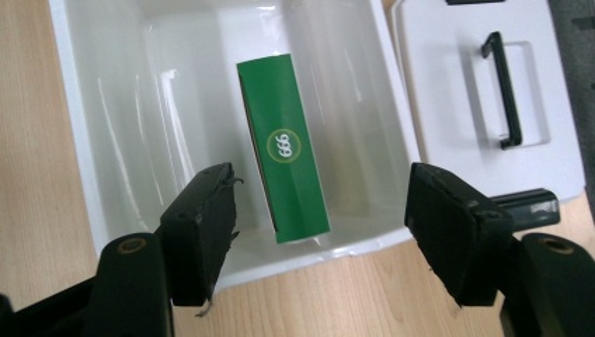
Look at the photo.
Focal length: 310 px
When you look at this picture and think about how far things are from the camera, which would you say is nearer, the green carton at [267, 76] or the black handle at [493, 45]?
The green carton.

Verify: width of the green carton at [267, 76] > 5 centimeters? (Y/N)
N.

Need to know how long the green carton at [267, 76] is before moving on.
90 millimeters.

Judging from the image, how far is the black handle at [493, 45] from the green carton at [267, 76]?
232 millimeters.

